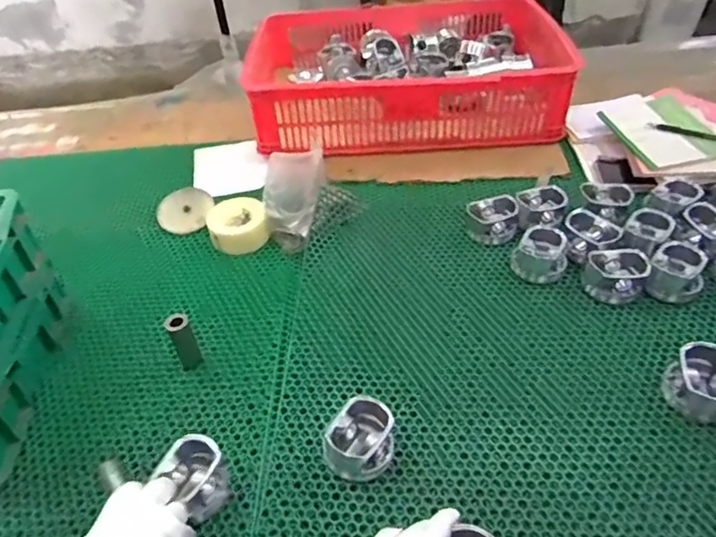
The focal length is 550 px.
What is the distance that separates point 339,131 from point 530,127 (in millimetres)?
347

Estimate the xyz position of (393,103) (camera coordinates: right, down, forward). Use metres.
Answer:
(0.062, -0.292, 0.979)

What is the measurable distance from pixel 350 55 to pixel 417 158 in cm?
34.3

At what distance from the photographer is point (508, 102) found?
3.231 feet

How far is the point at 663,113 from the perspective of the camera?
0.993m

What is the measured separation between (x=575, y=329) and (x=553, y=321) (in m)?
0.028

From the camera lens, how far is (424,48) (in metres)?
1.204

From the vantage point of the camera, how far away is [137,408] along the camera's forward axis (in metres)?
0.670

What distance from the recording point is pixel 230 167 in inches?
41.83

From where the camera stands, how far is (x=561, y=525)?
0.542m

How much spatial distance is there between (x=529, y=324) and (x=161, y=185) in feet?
2.311

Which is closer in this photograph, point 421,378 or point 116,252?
point 421,378

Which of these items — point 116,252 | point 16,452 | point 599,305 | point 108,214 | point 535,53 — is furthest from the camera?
point 535,53

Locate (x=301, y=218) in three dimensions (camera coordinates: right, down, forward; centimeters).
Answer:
(-8.9, -7.8, 85.5)

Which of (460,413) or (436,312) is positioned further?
(436,312)

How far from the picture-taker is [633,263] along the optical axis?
0.751m

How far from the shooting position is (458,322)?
0.741 m

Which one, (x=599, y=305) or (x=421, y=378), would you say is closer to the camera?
(x=421, y=378)

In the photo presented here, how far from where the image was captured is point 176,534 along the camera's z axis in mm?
491

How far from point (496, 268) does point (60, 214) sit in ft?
2.647

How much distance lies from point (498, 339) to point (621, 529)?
24.9 centimetres

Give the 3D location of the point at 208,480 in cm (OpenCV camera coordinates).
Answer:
(-15.4, 21.6, 56.1)

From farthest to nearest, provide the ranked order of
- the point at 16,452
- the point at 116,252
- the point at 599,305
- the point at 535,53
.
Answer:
the point at 535,53
the point at 116,252
the point at 599,305
the point at 16,452
